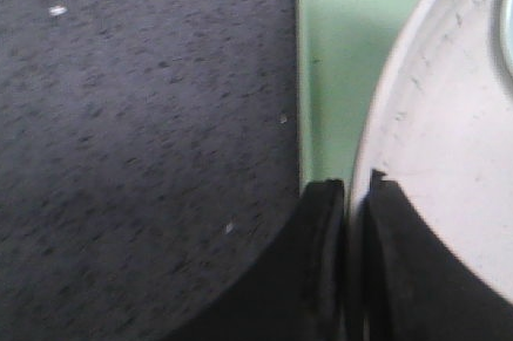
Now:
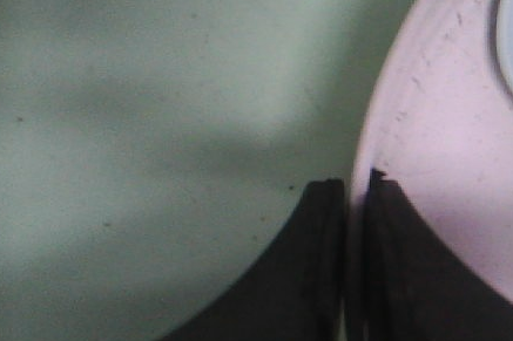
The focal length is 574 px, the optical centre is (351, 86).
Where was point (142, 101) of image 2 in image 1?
[358, 23]
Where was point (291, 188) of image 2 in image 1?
hidden
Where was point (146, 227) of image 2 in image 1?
[364, 65]
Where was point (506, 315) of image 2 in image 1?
on the gripper
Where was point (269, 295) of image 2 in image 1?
on the gripper
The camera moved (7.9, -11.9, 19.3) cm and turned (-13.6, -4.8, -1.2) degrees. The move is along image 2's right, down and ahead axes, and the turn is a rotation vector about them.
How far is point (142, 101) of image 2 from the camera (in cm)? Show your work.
In image 1: (358, 23)
Lens distortion: small
Corrected for the turn = (358, 23) rotated by (13.6, 4.8, 1.2) degrees = (411, -121)
Parallax in x = 411 - 142 = 269 px
Pixels from centre = 411 - 351 = 60 px
Depth = (focal length * move right - pixels from centre * move ahead) / parallax = (574 * 7.9 - 60 * 19.3) / 269 = (4534.6 - 1158) / 269 = 3376.6 / 269 = 12.6 cm
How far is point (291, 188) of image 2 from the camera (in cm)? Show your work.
In image 1: hidden, so can't triangulate
Depth by eye ≈ 13.9 cm
